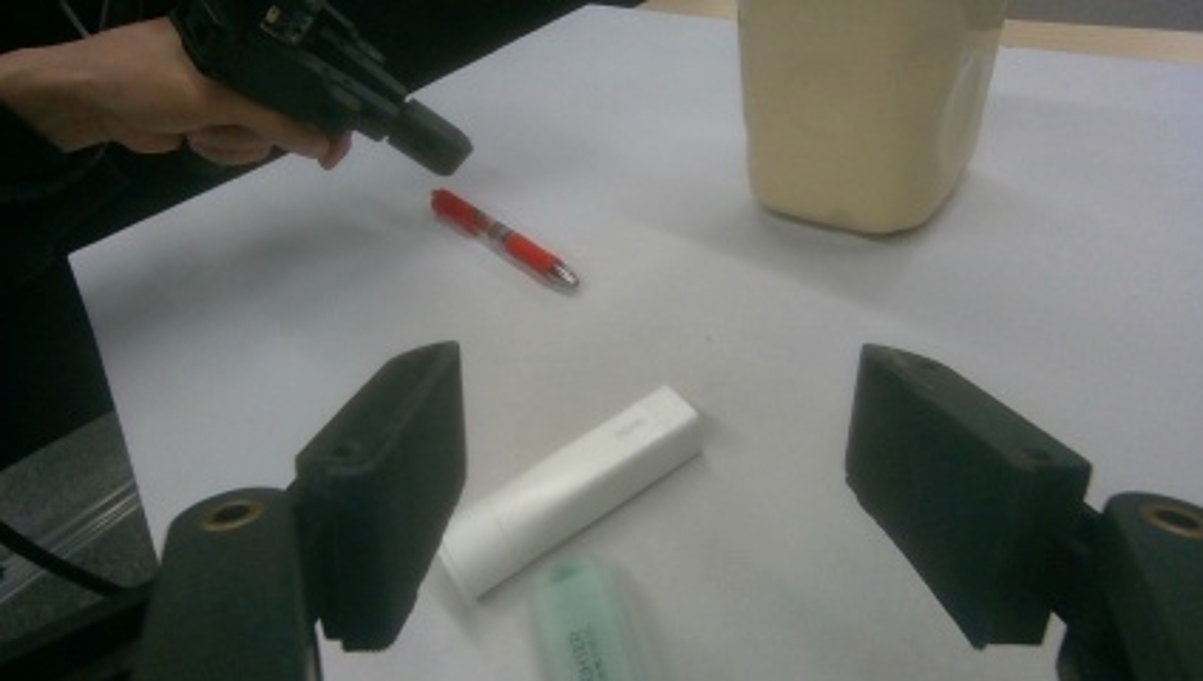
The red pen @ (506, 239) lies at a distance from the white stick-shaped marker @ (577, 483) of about 17 cm.
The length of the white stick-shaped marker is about 9 cm.
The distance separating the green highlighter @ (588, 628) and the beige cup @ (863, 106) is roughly 20 cm.
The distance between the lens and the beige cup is 23 cm.
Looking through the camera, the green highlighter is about 16 cm away.
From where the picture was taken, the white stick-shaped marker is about 19 cm away.
